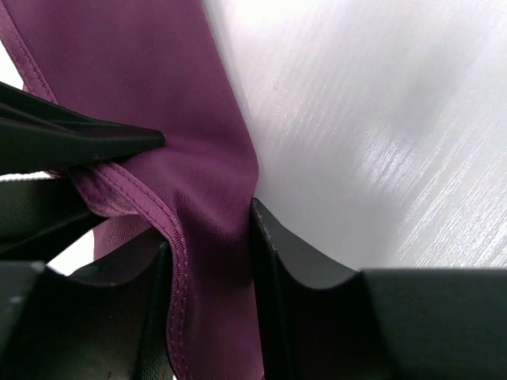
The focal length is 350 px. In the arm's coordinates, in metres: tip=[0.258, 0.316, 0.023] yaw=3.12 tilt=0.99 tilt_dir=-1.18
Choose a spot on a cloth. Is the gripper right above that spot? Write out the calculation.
Cloth: at (104, 33)
Going straight down, the gripper lands at: (217, 208)
Gap right in the image ≈ -0.040 m
Gap up in the image ≈ 0.074 m
Image right, in the arm's axes = (cos(yaw), sin(yaw)) = (cos(3.12), sin(3.12)) = (-1.000, 0.022)
Image up, in the arm's axes = (-sin(yaw), cos(yaw)) = (-0.022, -1.000)
Move = gap right × image right + gap up × image up = -0.040 × (-1.000, 0.022) + 0.074 × (-0.022, -1.000) = (0.038, -0.075) m
Target = tip + move = (0.258, 0.316) + (0.038, -0.075) = (0.296, 0.241) m
Distance to move = √(0.038² + (-0.075)²) = 0.084 m
Lined up (within 0.02 m)? 0.084 ≥ 0.02, so no
